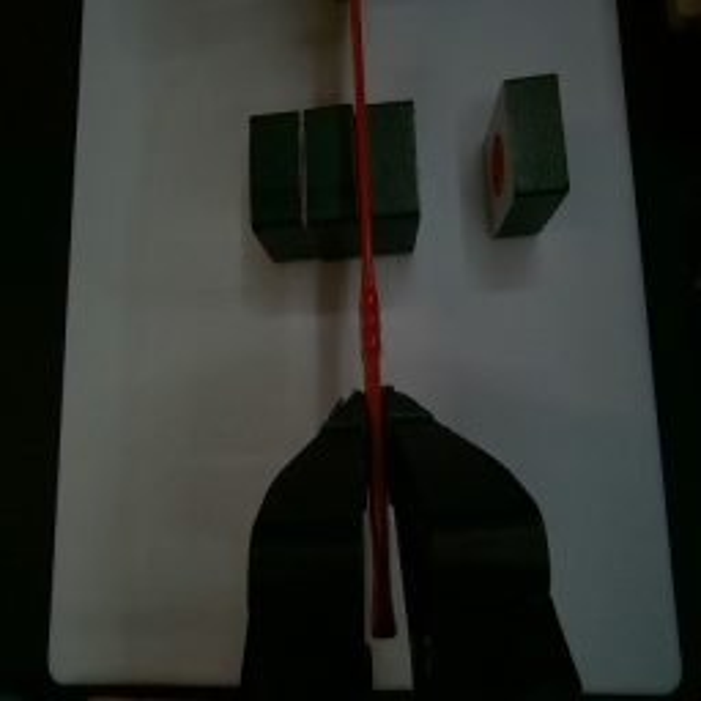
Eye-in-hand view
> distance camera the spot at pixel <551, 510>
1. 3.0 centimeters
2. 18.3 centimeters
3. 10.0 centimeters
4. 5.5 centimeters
2
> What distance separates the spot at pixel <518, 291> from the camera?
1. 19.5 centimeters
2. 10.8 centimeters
1
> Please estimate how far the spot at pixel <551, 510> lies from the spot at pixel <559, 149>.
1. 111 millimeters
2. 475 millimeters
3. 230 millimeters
1
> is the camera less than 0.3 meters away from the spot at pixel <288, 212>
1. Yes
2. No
1
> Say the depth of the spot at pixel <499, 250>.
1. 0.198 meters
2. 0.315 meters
1
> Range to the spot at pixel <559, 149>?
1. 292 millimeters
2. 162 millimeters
2
